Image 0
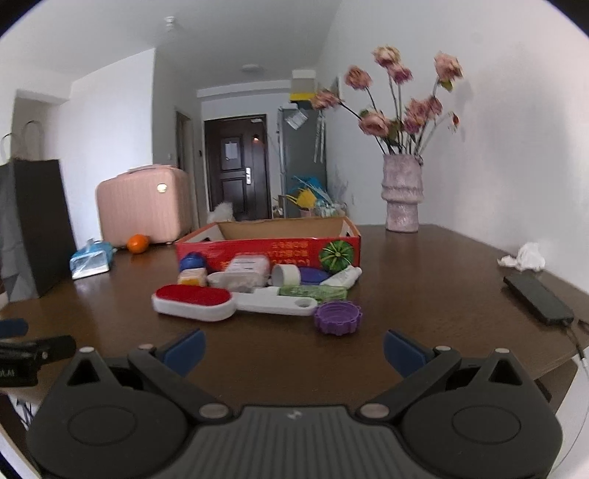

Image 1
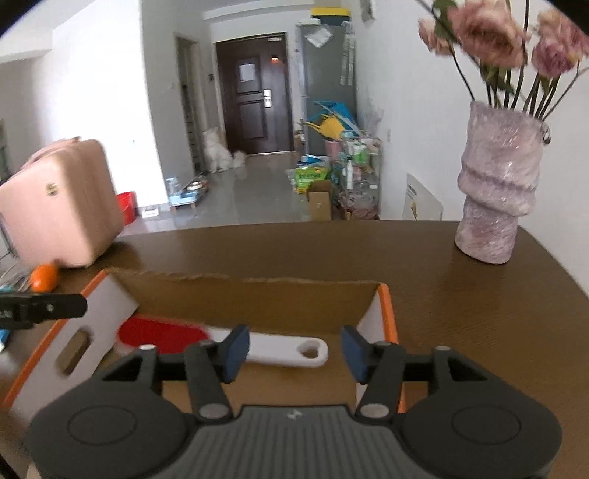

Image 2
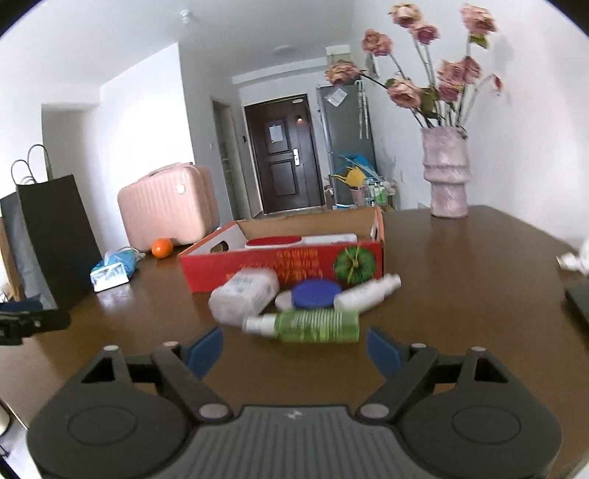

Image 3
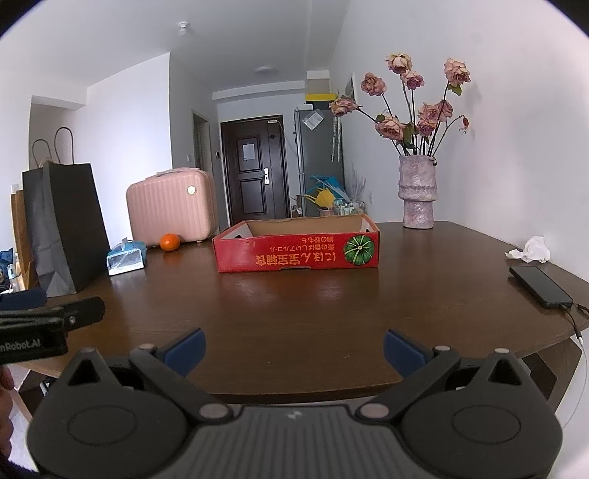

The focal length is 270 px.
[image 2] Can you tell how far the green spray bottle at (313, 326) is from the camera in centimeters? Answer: Approximately 27.3 cm.
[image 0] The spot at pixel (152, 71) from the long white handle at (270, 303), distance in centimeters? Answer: Close to 331.7 cm.
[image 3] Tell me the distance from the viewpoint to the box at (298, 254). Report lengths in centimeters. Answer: I'd say 51.5 cm.
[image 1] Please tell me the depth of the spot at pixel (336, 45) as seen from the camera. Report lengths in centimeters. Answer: About 202.1 cm from the camera.
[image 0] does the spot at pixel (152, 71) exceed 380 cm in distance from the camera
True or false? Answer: false
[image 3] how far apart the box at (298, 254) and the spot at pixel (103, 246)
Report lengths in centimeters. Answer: Estimated: 58.7 cm.
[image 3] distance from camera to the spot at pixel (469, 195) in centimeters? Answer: Maybe 79.0 cm.
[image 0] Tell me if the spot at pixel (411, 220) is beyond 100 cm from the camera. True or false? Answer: false
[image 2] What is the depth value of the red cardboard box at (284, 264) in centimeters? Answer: Estimated at 38.3 cm.
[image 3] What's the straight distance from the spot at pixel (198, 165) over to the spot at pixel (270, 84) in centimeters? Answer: 196.0 cm or so.
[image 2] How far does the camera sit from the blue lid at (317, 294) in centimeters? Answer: It's about 34.3 cm away.
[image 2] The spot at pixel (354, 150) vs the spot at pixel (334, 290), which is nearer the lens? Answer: Looks like the spot at pixel (334, 290).
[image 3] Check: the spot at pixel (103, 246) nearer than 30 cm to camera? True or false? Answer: false
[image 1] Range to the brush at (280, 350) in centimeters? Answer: About 23.9 cm.
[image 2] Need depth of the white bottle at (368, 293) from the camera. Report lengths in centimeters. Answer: 31.6 cm from the camera.
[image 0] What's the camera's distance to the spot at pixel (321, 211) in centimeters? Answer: About 234.6 cm.
